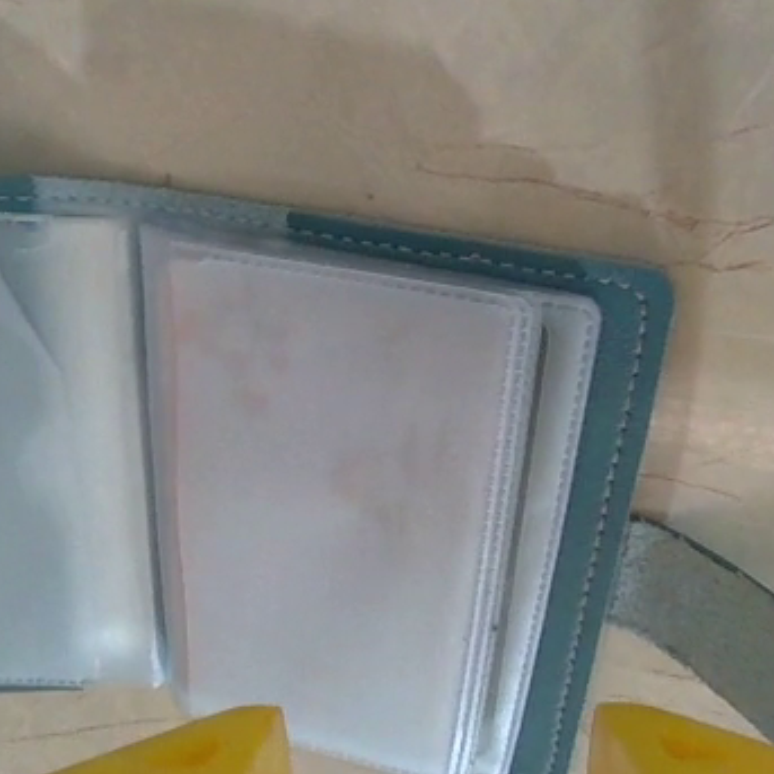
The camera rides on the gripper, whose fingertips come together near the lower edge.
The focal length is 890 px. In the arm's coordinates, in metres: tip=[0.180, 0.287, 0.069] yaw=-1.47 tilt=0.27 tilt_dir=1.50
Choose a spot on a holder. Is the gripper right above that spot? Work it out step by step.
Holder: at (332, 504)
Spot straight below the gripper: (519, 521)
Gap right in the image: about -0.029 m
Gap up in the image: about 0.001 m
Image right, in the arm's axes = (cos(yaw), sin(yaw)) = (cos(-1.47), sin(-1.47)) = (0.101, -0.995)
Image up, in the arm's axes = (-sin(yaw), cos(yaw)) = (0.995, 0.101)
Move = gap right * image right + gap up * image up = -0.029 * (0.101, -0.995) + 0.001 * (0.995, 0.101) = (-0.002, 0.029) m
Goal = tip + move = (0.180, 0.287) + (-0.002, 0.029) = (0.178, 0.316) m
Length of the move = sqrt((-0.002)^2 + 0.029^2) = 0.029 m
Lined up (within 0.02 m)? 0.029 >= 0.02, so no
